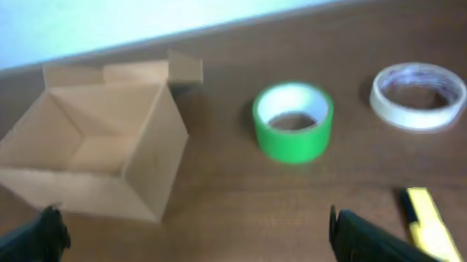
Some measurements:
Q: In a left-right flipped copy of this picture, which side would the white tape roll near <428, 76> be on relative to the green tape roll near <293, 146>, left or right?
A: left
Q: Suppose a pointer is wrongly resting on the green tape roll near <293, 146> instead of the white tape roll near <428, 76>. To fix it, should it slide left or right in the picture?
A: right
